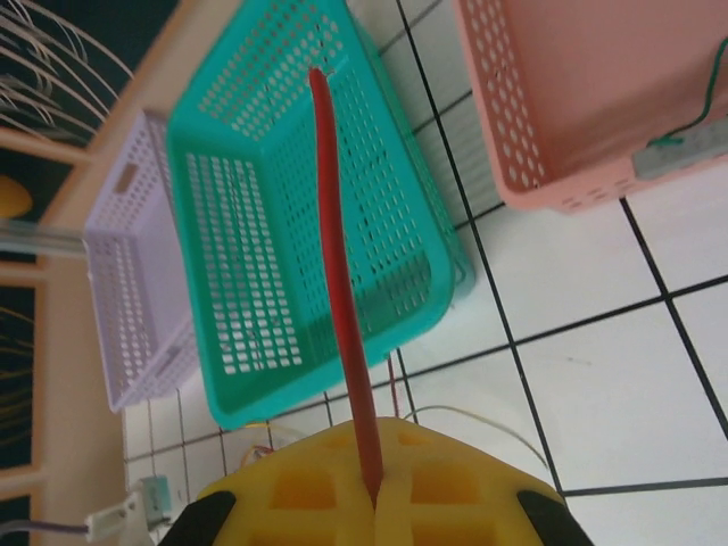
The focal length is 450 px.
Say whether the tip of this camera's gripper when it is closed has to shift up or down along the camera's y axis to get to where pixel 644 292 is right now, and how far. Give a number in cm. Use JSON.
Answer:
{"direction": "up", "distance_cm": 2.5}

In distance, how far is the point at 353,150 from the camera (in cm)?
43.8

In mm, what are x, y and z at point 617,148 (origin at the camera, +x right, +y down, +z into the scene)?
(161, -82, 282)

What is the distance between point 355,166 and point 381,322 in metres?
0.155

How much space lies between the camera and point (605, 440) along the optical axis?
0.275m

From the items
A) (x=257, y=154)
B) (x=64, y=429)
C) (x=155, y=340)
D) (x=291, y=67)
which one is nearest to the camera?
(x=291, y=67)

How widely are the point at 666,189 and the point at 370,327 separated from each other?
239mm

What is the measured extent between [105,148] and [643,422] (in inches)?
29.21

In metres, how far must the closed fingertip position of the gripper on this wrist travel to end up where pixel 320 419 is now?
0.368

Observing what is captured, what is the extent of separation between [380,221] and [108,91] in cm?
42.7

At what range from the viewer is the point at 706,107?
252mm

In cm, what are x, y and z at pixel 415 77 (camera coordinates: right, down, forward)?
(4.7, -17.8, 40.0)

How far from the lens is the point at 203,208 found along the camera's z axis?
465 millimetres

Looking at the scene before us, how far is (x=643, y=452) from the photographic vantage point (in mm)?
261

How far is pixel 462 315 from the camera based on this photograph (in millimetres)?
348

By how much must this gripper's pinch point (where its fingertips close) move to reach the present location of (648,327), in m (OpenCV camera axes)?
(0.168, -0.005, 0.172)

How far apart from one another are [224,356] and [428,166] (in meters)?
0.244

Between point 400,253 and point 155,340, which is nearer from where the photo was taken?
point 400,253

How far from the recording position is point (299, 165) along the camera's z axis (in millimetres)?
493

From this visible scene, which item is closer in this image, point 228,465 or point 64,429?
point 228,465

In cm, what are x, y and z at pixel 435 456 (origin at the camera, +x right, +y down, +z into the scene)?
(1.2, 2.9, 7.3)

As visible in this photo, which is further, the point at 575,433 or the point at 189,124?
the point at 189,124

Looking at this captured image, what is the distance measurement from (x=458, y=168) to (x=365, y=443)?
12.75 inches

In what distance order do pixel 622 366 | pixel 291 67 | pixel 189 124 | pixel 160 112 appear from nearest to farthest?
1. pixel 622 366
2. pixel 291 67
3. pixel 189 124
4. pixel 160 112

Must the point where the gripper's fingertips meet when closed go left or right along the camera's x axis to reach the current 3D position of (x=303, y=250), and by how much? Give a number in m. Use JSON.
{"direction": "left", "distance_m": 0.066}

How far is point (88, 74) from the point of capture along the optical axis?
21.43 inches

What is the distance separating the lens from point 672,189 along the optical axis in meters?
0.263
